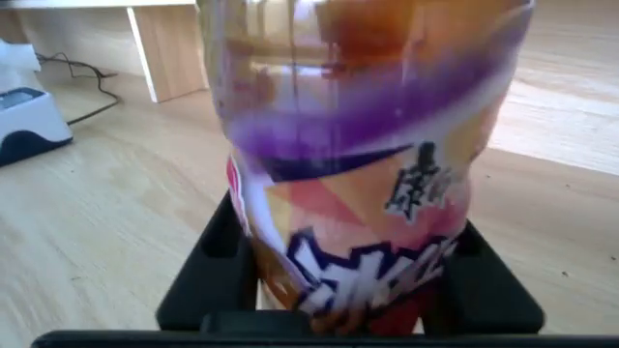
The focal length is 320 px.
Input: Which is further off, the surface at <613, 216> or the bottle at <358, 165>?
Output: The surface at <613, 216>.
Input: What is the distance between the camera and the surface at <570, 303>? (in mm)
Output: 189mm.
Input: Say which is more distant from the camera: the surface at <247, 207> or the surface at <538, 73>.
Output: The surface at <538, 73>.
Input: Is it the case that the surface at <397, 287> is closer to the camera than the surface at <52, 70>? Reply YES or NO.
Output: YES.
Input: I want to know how far the surface at <494, 331> is from the camera. (in mm)
Output: 65mm.
Input: How far is it from the surface at <247, 207> over to the bottle at <358, 165>? (in mm)
Output: 31mm.
